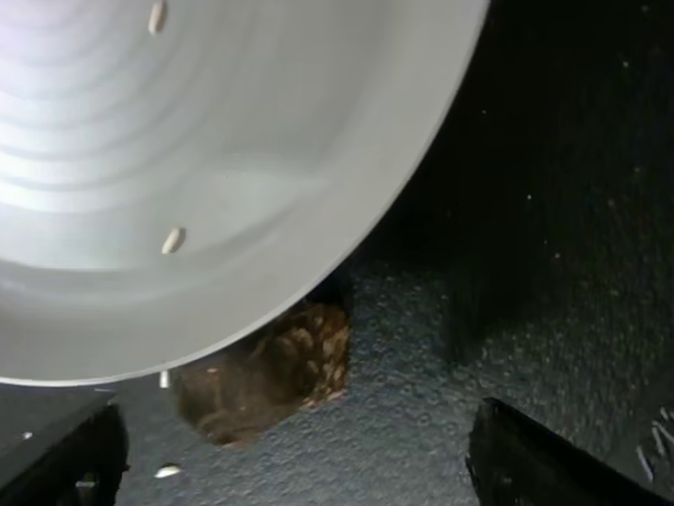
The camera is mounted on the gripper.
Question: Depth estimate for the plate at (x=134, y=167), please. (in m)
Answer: Looks like 0.105 meters.

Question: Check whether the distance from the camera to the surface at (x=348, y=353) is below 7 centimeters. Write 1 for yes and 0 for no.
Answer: 0

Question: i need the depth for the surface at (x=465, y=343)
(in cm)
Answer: Its depth is about 11.1 centimeters.

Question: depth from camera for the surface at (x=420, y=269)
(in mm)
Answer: Estimated at 108 millimeters.

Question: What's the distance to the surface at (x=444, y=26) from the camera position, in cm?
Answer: I'd estimate 8.5 centimeters.

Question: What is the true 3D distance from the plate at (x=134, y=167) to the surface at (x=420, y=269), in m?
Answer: Around 0.072 meters, point to point.

